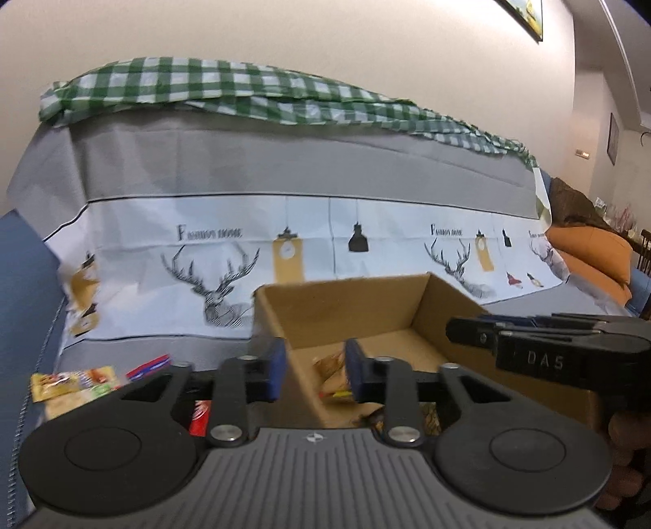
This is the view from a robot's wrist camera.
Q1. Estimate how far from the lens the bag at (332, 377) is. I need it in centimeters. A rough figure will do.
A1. 33 cm

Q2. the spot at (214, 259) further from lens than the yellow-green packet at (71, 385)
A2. Yes

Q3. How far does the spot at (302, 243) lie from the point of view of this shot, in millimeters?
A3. 610 mm

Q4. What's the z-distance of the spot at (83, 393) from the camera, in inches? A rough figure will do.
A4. 9 in

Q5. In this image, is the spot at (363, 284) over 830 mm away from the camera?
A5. No

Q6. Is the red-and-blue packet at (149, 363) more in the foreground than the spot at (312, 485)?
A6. No

